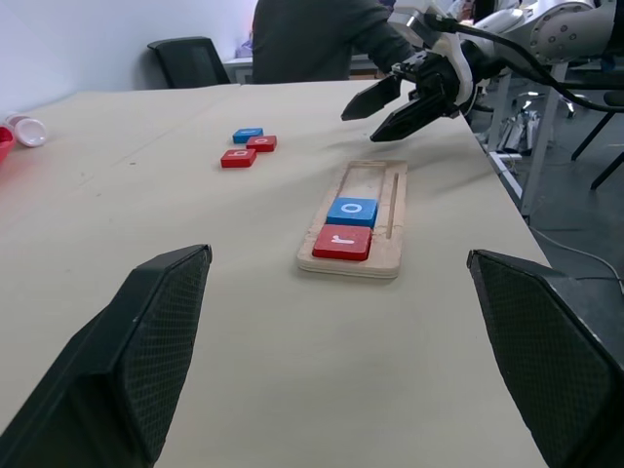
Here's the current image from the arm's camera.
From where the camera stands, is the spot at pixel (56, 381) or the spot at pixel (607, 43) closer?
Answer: spot at pixel (56, 381)
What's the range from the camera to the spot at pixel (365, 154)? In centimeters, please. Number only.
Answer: 36.5
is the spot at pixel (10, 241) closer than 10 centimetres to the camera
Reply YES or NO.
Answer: NO
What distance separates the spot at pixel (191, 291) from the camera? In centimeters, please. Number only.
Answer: 8.8
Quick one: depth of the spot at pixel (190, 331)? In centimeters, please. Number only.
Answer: 8.6
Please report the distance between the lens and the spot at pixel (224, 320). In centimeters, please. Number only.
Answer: 18.3
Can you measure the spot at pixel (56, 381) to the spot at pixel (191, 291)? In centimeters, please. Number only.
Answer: 3.5
